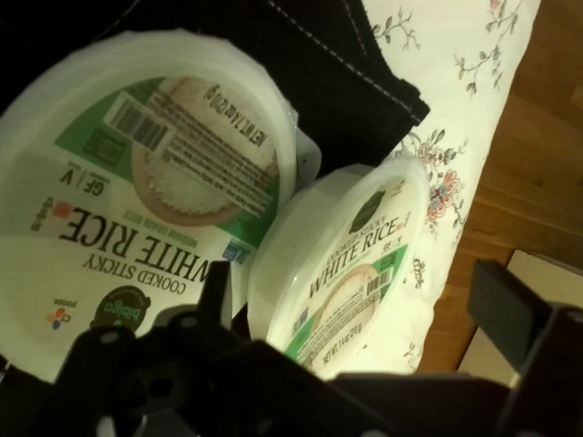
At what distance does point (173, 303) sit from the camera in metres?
0.18

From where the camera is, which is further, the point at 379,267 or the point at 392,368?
the point at 392,368

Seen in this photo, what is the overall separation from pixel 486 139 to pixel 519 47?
6.1 centimetres

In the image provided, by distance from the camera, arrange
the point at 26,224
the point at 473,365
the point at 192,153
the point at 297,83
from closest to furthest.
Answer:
the point at 26,224
the point at 192,153
the point at 297,83
the point at 473,365

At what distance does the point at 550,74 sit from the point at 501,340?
1.45 meters

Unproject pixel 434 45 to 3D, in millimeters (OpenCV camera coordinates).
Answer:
(78, -95, 248)

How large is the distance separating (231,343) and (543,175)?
158.6 centimetres

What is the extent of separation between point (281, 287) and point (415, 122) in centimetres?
12.2

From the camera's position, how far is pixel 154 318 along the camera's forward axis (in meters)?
0.16

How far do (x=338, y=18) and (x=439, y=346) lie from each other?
146.7 cm

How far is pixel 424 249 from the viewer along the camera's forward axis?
301 mm

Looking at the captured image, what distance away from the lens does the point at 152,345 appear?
111mm

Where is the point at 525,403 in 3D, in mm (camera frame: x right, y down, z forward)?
(40, 32, 79)

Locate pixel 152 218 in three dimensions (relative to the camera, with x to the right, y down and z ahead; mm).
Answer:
(-51, 0, 161)

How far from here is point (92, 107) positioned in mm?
129

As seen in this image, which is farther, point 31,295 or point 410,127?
point 410,127

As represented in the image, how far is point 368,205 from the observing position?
0.640ft

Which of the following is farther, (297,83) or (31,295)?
(297,83)

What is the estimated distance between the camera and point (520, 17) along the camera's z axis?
281 millimetres

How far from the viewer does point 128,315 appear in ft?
0.55

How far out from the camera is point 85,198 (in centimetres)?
14.1

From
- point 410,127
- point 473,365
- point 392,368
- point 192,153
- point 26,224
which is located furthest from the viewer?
point 473,365

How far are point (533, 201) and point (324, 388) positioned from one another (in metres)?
1.59
